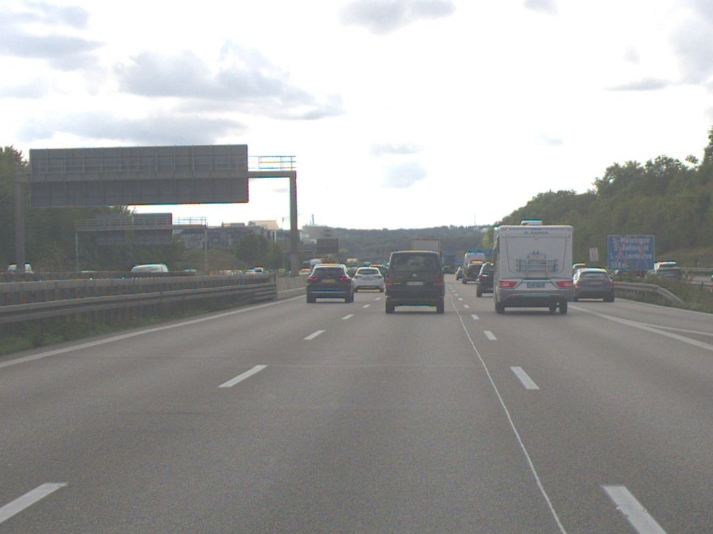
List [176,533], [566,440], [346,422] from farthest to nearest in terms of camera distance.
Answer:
[346,422], [566,440], [176,533]

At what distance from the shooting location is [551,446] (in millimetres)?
18059

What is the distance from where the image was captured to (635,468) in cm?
1634

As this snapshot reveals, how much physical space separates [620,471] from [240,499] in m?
3.13

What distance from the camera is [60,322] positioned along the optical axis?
4166 cm

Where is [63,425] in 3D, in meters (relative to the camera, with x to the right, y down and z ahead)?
(-2.62, 1.41, 20.09)

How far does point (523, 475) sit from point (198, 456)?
2783mm

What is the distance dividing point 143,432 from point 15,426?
4.69ft

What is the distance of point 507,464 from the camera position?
16677 millimetres

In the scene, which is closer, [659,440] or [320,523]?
[320,523]

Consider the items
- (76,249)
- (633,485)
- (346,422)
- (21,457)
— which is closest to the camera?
(633,485)

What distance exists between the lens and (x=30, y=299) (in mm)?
42700

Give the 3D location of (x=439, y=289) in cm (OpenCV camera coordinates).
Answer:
(255, 69, 6861)

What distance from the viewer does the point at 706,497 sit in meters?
14.3

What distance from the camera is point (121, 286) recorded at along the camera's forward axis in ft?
180

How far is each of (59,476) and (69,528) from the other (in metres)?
2.99

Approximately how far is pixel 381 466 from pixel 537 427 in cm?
398

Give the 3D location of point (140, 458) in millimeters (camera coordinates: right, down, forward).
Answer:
(-1629, 1444, 16952)

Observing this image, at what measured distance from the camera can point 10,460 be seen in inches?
663

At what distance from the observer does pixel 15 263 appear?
147ft

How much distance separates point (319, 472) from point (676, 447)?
11.6 feet

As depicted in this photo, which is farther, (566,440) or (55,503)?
(566,440)

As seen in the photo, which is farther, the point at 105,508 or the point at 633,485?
the point at 633,485
